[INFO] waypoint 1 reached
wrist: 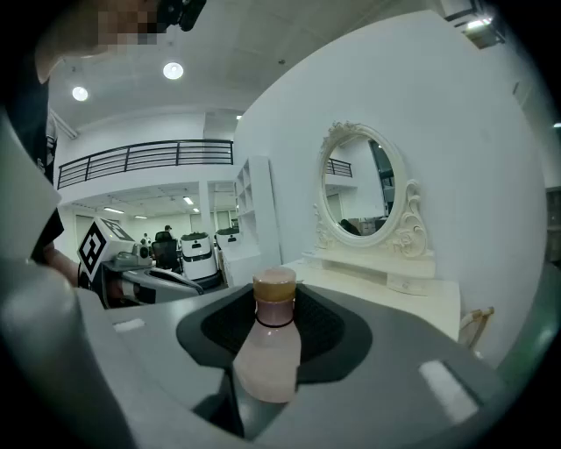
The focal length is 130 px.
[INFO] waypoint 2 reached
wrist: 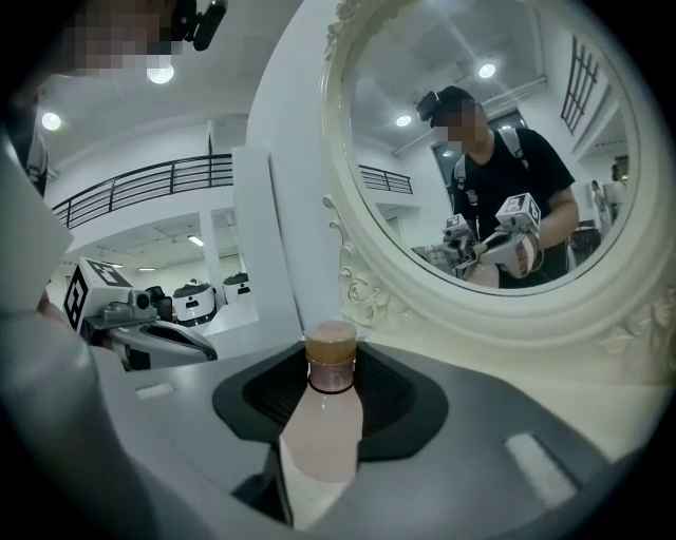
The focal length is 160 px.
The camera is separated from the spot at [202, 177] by 2.4 meters.
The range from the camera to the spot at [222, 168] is 2.6 meters.
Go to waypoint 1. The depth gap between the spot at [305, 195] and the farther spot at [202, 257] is 1.2 meters.
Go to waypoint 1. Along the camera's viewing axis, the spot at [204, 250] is 2.3 meters out.
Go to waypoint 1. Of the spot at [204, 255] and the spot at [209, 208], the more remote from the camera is the spot at [209, 208].
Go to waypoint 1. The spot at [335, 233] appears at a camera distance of 0.8 meters.
